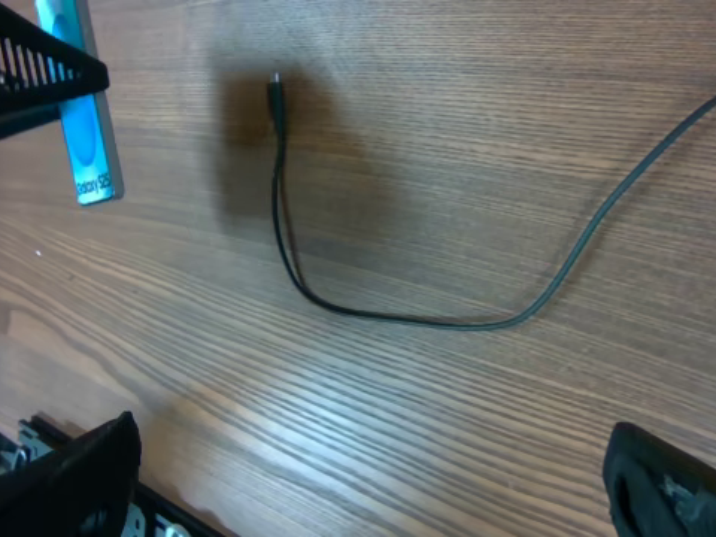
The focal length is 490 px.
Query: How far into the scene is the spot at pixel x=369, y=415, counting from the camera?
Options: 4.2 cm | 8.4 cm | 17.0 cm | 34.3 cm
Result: 34.3 cm
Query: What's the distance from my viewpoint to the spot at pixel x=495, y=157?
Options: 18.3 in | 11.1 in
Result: 11.1 in
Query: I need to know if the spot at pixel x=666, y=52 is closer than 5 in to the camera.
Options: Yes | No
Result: No
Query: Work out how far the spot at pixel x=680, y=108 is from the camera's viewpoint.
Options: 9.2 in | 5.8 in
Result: 9.2 in
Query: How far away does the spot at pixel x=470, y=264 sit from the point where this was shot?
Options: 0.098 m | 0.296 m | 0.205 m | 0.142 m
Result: 0.296 m
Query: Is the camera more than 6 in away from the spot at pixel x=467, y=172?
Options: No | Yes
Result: Yes
